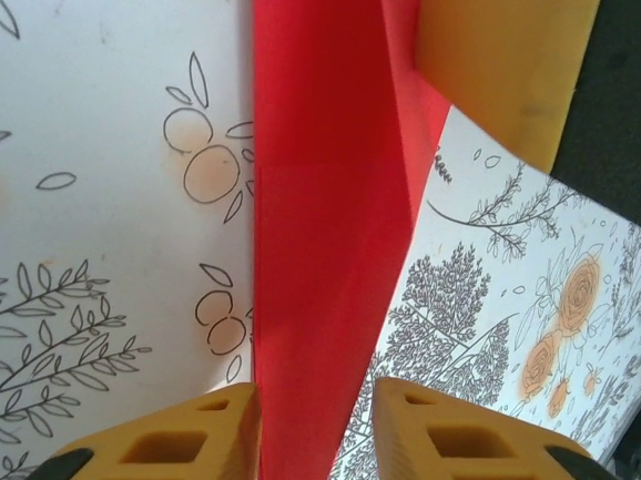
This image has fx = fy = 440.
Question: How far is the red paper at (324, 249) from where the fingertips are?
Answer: Something like 3.5 cm.

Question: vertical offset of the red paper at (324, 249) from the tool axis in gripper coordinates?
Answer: It's 2.3 cm up.

